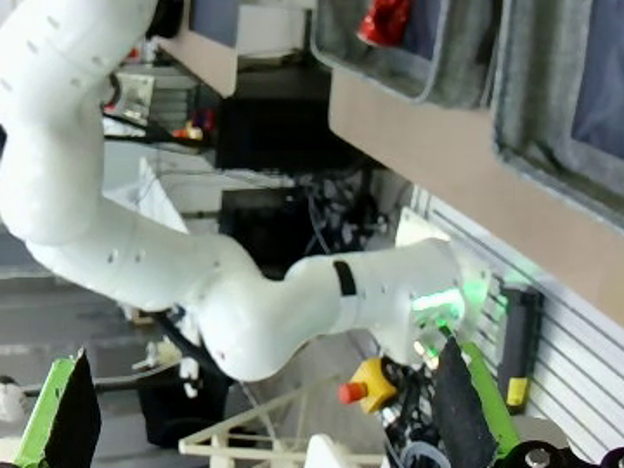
**Question:** Using depth, how far is point 170,45 from point 493,11 (cm)?
**Answer:** 205 centimeters

**Question:** Using depth, how far is point 510,271 from point 189,174 (cm)?
**Answer:** 224 centimeters

**Question:** Using depth, how far is point 71,297 from point 208,54 (cm)?
**Answer:** 347 centimeters

**Question:** please estimate depth for point 71,297
(in cm)
**Answer:** 489 centimeters

**Question:** How far away from the viewer does point 189,174 sit (cm)?
**Answer:** 291 centimeters

